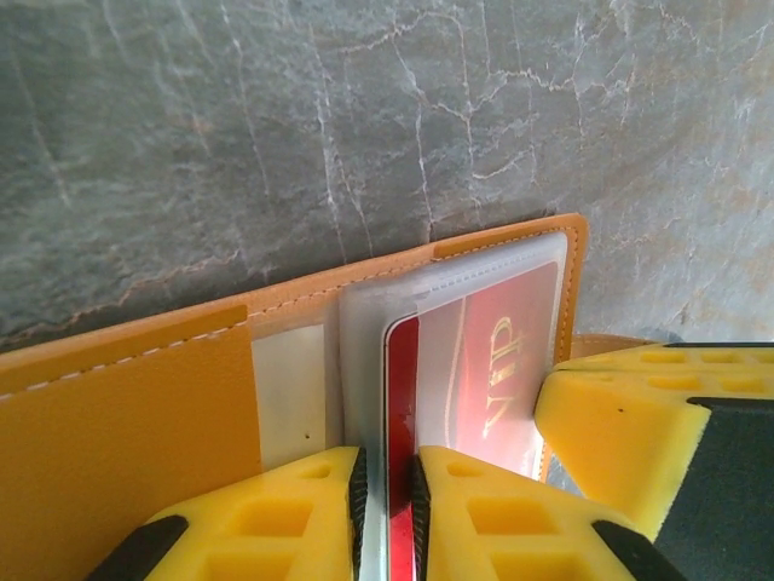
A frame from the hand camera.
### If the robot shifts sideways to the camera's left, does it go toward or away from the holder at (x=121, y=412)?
toward

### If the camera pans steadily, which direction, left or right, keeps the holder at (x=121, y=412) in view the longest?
left

